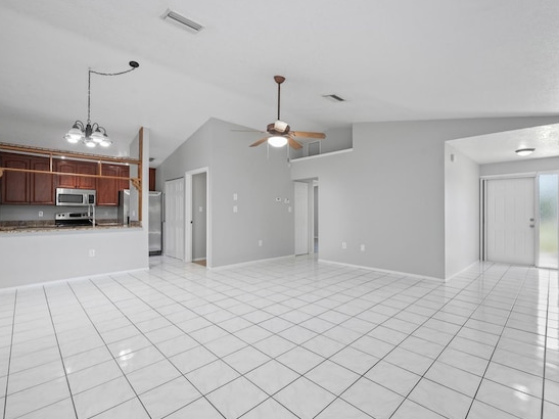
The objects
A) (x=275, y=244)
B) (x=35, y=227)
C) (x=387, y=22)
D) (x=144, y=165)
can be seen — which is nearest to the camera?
(x=387, y=22)

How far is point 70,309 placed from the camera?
3453 mm

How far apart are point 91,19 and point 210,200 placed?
3.29 metres

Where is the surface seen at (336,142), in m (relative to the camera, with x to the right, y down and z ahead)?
(1.34, -1.57, 6.61)

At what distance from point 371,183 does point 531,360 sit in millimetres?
3697

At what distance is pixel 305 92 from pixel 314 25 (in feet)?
5.67

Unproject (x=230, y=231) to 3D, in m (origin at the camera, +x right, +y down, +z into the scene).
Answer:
(-1.02, 0.46, 5.88)

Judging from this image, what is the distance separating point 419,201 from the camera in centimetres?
492

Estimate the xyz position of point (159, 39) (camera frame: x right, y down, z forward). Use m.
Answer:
(-1.32, -1.88, 3.13)

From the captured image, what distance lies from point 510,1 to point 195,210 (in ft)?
19.8

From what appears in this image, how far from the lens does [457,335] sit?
2.70 m

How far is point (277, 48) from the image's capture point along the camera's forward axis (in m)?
3.04

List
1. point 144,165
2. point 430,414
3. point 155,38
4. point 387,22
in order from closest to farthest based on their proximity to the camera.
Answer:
1. point 430,414
2. point 387,22
3. point 155,38
4. point 144,165

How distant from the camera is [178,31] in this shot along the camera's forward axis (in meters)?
2.92

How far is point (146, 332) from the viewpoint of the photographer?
2780mm

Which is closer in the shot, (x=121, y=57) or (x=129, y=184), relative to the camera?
(x=121, y=57)

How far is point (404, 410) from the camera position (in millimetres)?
1713

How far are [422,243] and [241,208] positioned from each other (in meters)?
3.57

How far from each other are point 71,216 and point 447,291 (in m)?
8.07

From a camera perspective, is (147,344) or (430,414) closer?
(430,414)

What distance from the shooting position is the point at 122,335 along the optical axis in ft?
8.92

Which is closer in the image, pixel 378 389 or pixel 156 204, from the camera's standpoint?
pixel 378 389

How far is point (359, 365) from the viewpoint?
2.19 m
